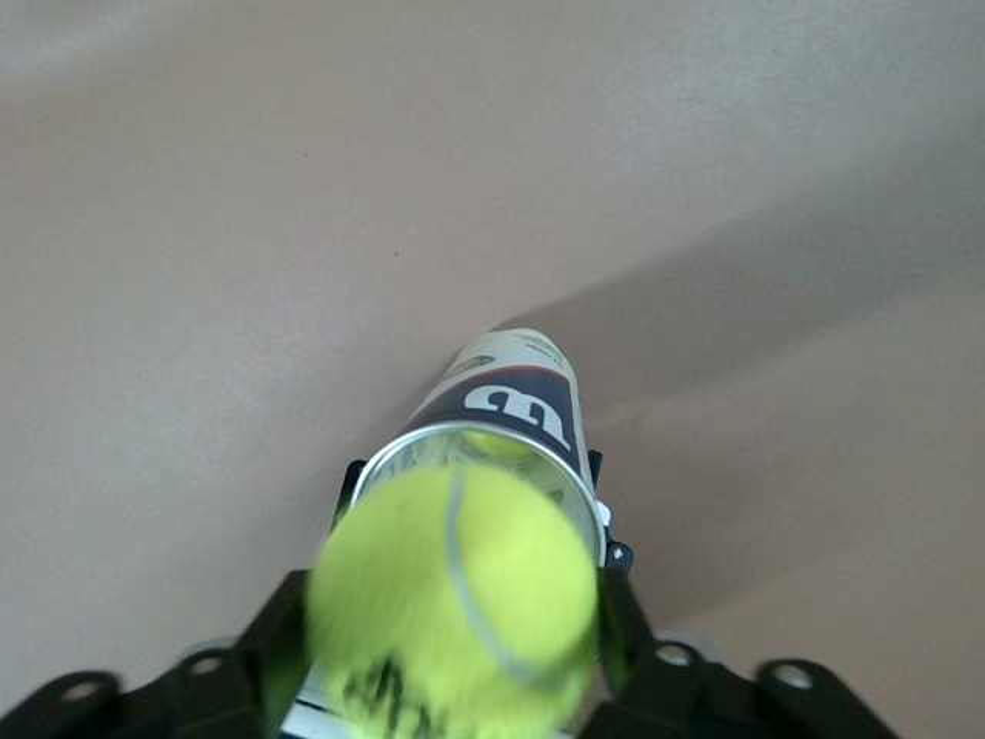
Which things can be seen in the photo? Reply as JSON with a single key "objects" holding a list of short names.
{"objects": ["tennis ball", "tennis ball can", "gripper fingers", "plain surface"]}
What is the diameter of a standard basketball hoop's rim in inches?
A standard basketball hoop's rim is 18 inches in diameter.
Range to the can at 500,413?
0.182m
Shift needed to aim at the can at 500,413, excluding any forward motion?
right: 0.013m, then up: 0.045m
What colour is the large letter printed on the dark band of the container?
White
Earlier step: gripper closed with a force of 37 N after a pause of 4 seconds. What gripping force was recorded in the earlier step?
The recorded gripping force was 37 N.
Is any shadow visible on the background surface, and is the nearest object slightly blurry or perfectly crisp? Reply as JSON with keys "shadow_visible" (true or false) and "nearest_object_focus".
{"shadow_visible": true, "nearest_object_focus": "slightly blurry"}
